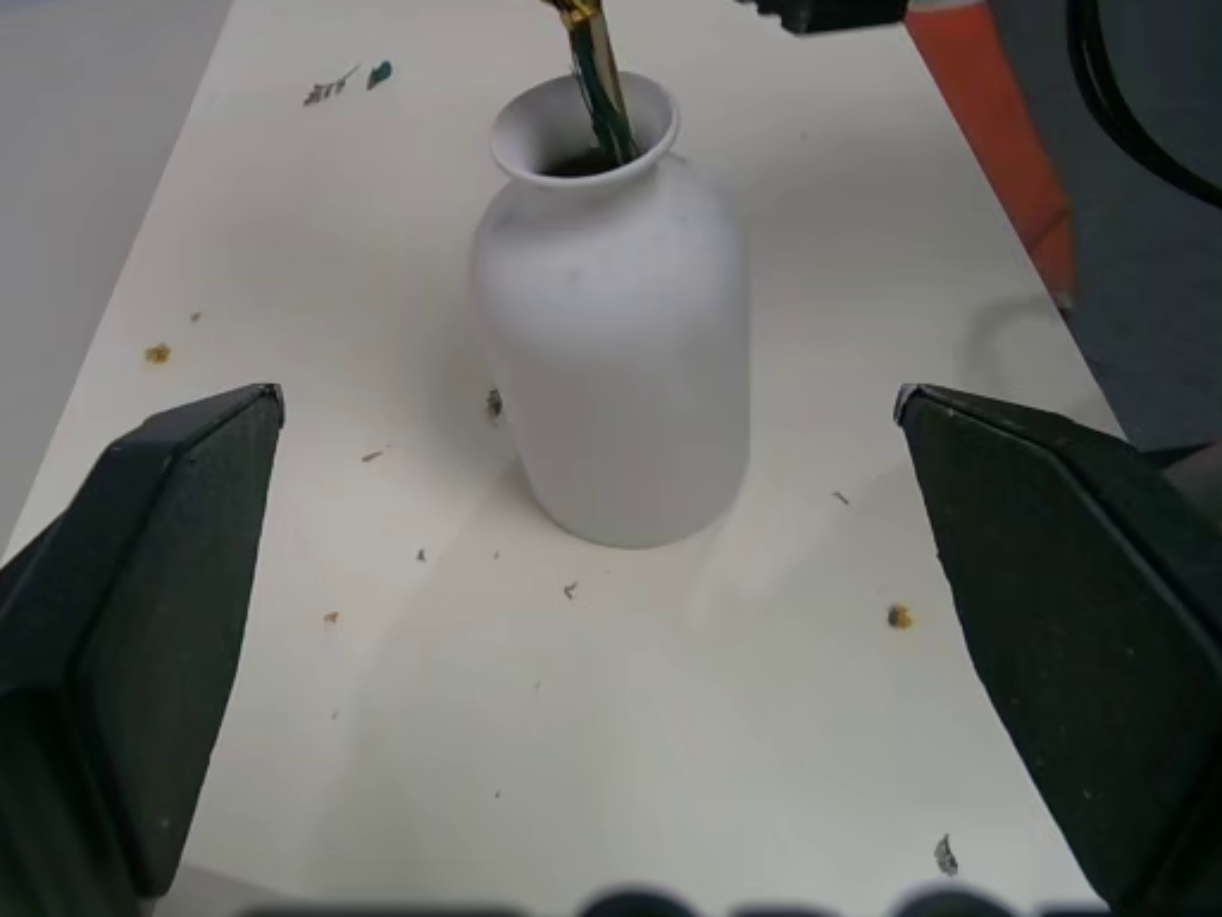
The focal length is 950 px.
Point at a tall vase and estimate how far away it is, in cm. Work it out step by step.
Location: (608, 279)
Edge pixels: (477, 310), (746, 310)
Size in pixels = 746 − 477 = 269 px
True size ≈ 7.2 cm
Depth = focal length × true size / size in pixels = 950 × 7.2 / 269 = 25.4 cm
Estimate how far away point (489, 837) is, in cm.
24.1
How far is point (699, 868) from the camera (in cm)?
22.6
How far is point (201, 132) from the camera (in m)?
0.498
